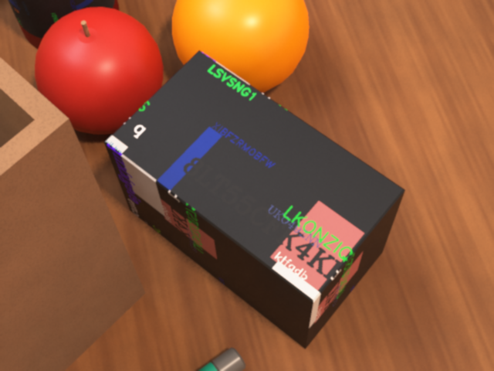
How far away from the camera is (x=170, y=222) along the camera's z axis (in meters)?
0.372

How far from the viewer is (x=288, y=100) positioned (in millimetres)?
443

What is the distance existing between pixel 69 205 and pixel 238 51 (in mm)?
150

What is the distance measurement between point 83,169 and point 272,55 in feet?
0.521

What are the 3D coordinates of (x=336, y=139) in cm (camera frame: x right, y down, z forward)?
(5.0, -2.6, 43.1)

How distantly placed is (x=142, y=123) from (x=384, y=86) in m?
0.161

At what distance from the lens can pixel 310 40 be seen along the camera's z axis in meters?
0.461

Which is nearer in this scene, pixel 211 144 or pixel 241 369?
pixel 211 144

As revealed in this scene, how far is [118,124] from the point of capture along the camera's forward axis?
40.5 centimetres

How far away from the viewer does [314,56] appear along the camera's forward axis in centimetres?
45.6

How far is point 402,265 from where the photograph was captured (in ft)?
1.301

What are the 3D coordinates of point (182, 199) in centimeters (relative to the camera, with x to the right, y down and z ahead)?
(-2.8, 0.6, 33.3)

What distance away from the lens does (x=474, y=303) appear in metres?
0.387

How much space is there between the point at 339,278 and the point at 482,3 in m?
0.231

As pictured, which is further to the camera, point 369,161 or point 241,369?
point 369,161

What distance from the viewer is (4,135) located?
0.315 metres

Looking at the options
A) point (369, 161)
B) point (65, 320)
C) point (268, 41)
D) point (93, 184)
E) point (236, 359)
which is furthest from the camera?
point (369, 161)
